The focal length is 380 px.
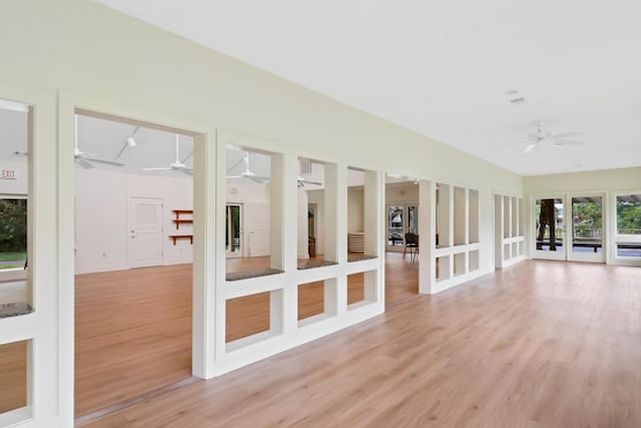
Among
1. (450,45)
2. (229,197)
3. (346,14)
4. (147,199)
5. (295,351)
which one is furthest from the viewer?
(229,197)

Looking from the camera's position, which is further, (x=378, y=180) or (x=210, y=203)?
(x=378, y=180)

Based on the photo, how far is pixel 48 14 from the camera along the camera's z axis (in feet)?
7.65

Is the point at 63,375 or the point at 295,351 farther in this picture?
the point at 295,351

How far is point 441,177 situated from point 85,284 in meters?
7.21

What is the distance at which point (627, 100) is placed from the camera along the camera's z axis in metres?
4.73

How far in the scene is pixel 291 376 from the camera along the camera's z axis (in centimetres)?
322

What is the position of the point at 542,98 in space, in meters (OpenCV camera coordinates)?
(2.66, -1.39, 4.65)

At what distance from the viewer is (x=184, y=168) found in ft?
27.2

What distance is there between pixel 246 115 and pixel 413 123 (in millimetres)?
3068

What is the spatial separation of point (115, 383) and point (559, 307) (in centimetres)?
584

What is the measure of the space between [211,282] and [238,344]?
75 cm

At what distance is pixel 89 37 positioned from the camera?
250 cm

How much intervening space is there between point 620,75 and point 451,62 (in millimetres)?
1833

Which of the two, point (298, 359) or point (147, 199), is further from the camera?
point (147, 199)

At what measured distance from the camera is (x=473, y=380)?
3.18 meters

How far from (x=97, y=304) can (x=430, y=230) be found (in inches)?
216

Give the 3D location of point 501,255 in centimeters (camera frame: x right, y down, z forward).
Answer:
(468, 109, 1006)

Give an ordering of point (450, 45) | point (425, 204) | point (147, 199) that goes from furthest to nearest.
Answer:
point (147, 199)
point (425, 204)
point (450, 45)

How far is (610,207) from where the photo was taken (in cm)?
1104

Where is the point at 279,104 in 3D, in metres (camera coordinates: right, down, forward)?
(-0.42, -1.10, 3.84)

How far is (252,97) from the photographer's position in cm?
357

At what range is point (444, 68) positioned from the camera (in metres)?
3.72
